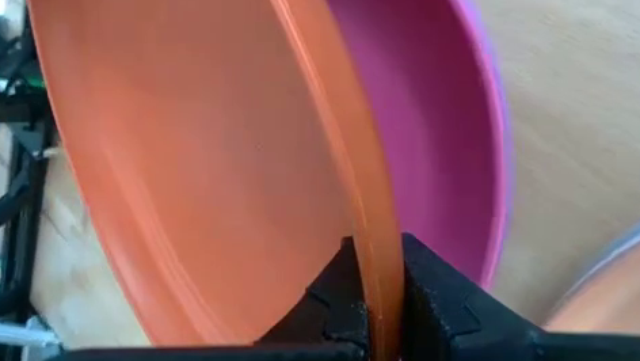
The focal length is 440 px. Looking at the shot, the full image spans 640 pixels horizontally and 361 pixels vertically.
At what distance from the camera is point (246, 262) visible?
15.9 cm

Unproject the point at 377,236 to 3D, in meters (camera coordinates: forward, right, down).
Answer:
(0.074, 0.010, 0.009)

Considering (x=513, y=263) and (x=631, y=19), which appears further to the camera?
(x=513, y=263)

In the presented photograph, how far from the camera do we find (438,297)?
7.1 cm

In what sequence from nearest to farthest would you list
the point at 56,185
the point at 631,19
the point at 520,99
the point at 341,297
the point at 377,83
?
1. the point at 341,297
2. the point at 631,19
3. the point at 520,99
4. the point at 377,83
5. the point at 56,185

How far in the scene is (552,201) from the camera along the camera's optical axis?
0.14m

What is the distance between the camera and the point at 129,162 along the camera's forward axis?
19.2cm

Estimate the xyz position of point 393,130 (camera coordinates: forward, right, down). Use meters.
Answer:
(0.164, 0.028, -0.019)

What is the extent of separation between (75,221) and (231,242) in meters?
0.58

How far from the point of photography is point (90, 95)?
0.19m

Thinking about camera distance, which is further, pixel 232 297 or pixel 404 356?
pixel 232 297

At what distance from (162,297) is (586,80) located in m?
0.17

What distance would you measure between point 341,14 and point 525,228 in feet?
0.34

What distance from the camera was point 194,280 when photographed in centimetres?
18.1

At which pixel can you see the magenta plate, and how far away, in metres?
(452, 111), 0.149 metres

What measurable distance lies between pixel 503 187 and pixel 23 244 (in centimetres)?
79.6

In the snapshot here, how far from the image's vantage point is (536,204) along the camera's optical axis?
14.1cm

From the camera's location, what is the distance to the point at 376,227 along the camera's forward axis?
73mm
